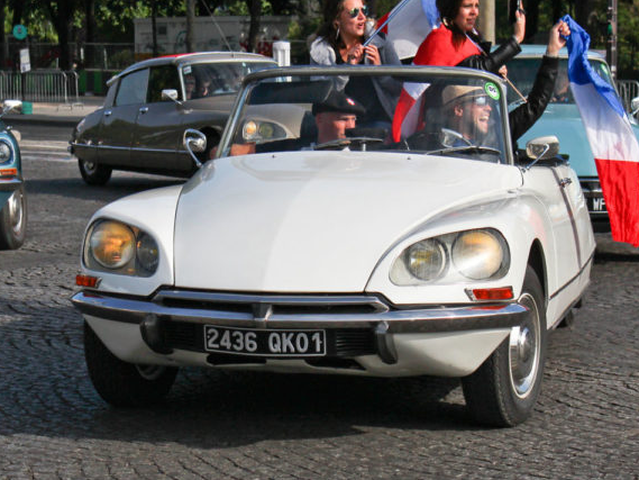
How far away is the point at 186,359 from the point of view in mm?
5548

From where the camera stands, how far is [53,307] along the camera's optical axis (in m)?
8.77

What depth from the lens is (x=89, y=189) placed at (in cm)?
1727

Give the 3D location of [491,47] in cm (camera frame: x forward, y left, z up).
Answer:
(919, -106, 119)

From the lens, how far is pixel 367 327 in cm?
529

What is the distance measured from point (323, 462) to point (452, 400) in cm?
113

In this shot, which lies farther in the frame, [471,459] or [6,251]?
[6,251]

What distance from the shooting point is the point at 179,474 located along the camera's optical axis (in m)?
5.11

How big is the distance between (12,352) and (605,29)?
28.5 meters

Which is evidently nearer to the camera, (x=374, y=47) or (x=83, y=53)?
(x=374, y=47)

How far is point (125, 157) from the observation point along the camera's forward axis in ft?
56.5

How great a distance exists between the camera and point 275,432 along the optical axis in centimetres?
573

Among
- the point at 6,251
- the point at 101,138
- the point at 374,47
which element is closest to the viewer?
the point at 374,47

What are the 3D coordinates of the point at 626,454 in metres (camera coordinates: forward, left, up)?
(5.43, -1.10, -0.77)

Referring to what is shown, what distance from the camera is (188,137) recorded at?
7130mm

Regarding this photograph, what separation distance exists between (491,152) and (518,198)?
54cm

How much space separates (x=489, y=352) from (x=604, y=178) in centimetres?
304

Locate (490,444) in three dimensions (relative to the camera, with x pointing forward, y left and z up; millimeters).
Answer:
(5551, -631, -757)

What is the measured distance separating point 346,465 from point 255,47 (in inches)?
1695

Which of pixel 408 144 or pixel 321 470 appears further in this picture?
pixel 408 144

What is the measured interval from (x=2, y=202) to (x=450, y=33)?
438cm

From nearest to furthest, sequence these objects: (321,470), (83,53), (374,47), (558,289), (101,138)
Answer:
(321,470)
(558,289)
(374,47)
(101,138)
(83,53)

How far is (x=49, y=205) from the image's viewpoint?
15.2 m
